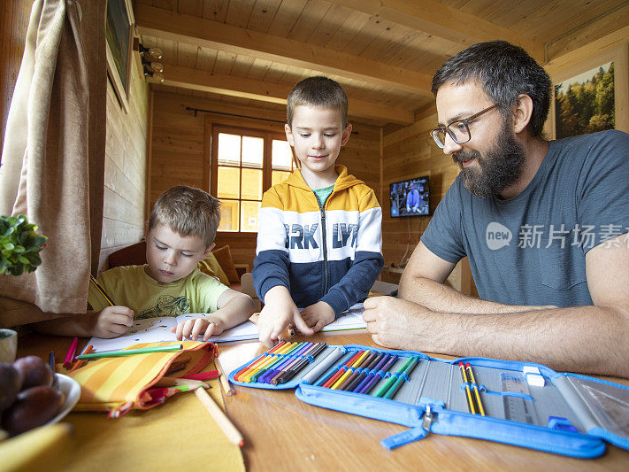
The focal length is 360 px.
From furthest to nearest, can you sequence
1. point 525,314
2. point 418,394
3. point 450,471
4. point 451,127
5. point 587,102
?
point 587,102, point 451,127, point 525,314, point 418,394, point 450,471

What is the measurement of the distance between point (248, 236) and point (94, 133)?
4191mm

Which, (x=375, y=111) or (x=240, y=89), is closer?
(x=240, y=89)

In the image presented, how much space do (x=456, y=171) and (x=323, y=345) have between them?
4433mm

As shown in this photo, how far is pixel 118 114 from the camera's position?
2.21 m

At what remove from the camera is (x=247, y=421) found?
0.44 m

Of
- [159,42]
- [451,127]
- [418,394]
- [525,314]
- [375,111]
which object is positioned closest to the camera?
[418,394]

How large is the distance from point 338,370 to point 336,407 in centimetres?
9

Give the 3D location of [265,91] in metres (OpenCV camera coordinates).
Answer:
(-0.62, -1.84, 4.65)

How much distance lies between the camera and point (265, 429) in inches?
16.5

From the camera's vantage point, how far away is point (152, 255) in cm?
118

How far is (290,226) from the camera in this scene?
1.22 m

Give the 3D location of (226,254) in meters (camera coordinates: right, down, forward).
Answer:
(-0.88, 0.19, 3.67)

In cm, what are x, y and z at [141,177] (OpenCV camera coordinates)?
(-192, -65, 409)

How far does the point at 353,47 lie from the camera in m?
3.84

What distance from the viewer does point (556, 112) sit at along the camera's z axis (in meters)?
3.28

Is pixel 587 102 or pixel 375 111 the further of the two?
pixel 375 111

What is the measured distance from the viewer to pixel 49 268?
710mm

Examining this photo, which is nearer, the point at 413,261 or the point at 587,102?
the point at 413,261

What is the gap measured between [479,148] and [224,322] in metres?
0.87

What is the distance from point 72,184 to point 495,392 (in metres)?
0.84

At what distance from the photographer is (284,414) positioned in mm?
453

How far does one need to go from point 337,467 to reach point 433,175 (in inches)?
204
